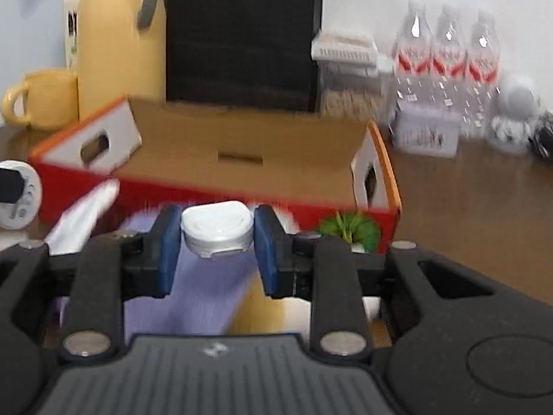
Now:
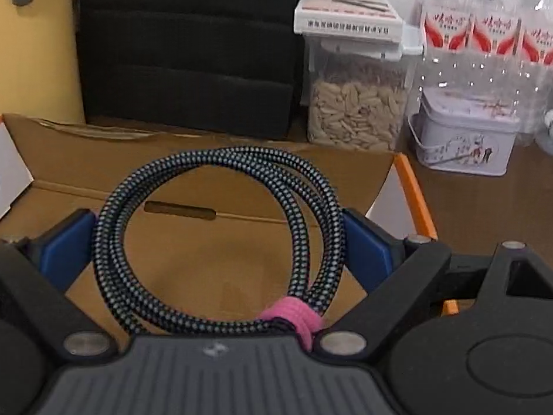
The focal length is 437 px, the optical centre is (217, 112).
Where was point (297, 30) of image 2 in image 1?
[313, 57]
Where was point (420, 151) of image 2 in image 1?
[394, 138]
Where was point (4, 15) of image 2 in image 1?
[129, 35]
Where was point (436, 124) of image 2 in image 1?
[404, 120]
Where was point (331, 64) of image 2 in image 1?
[334, 80]
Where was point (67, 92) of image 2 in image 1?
[160, 91]
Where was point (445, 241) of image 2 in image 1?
[405, 183]
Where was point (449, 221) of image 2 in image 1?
[409, 174]
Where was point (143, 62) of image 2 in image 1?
[208, 77]
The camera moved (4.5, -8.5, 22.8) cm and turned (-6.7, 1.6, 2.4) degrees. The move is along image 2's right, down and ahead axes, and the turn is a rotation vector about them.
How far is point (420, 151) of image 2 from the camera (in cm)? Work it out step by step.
In image 1: (394, 138)
Lens distortion: too large to triangulate
Depth ≈ 42.1 cm
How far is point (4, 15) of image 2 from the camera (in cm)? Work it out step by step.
In image 1: (129, 35)
Lens distortion: too large to triangulate
Depth ≈ 35.9 cm
